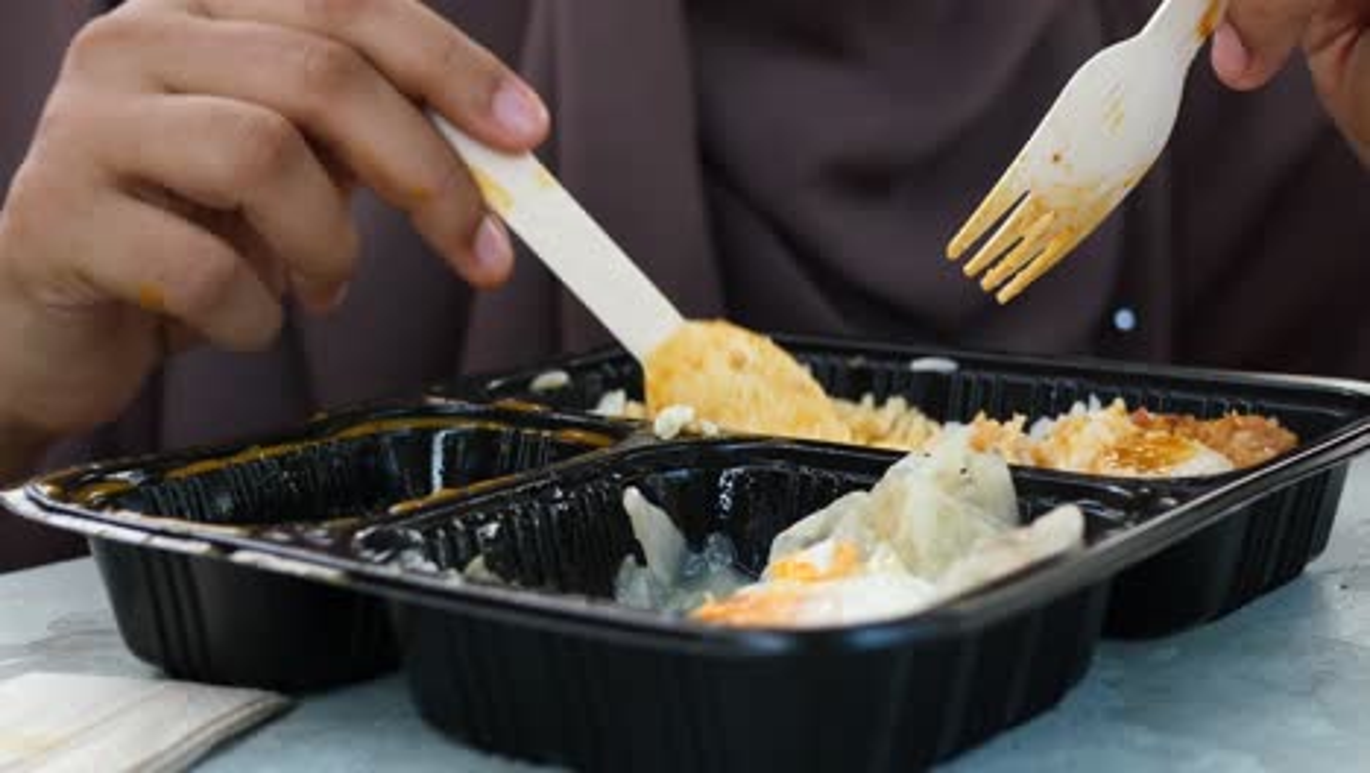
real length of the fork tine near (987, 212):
2.6cm
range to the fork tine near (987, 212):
61.5cm
